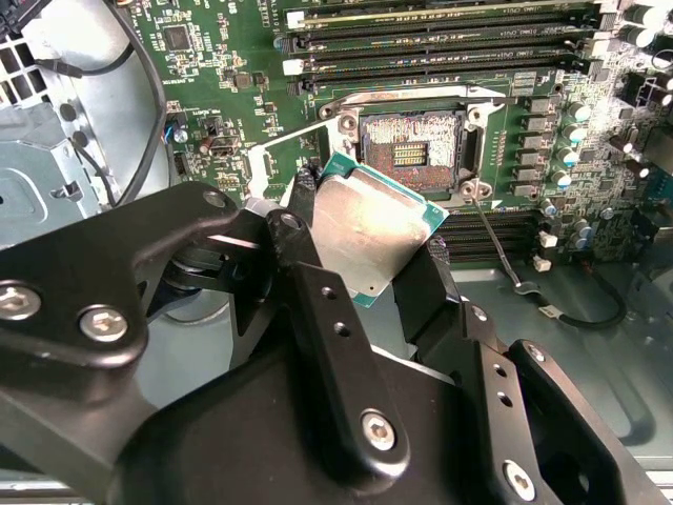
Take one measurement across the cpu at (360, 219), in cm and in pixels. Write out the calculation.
Real span ≈ 4.2 cm
Edges: (320, 184), (407, 261)
Apparent span = √((407 − 320)² + (261 − 184)²) = 116 px
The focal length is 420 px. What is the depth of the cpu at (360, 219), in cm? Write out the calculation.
Distance = focal length × real span ÷ apparent span = 420 × 4.2 ÷ 116 = 15.2 cm
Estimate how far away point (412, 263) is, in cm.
14.8
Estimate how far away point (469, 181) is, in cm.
25.2
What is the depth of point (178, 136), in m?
0.243
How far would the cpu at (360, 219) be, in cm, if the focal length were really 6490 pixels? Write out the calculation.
Distance = focal length × real span ÷ apparent span = 6490 × 4.2 ÷ 116 = 235.0 cm
